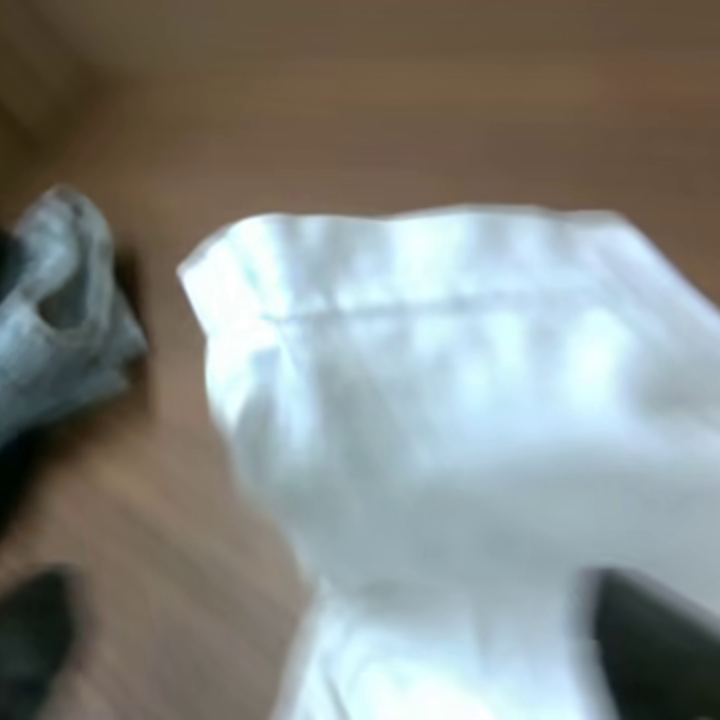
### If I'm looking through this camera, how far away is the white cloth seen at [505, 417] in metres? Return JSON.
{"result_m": 0.286}

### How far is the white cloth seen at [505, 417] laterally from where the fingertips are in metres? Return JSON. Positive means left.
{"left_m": -0.075}

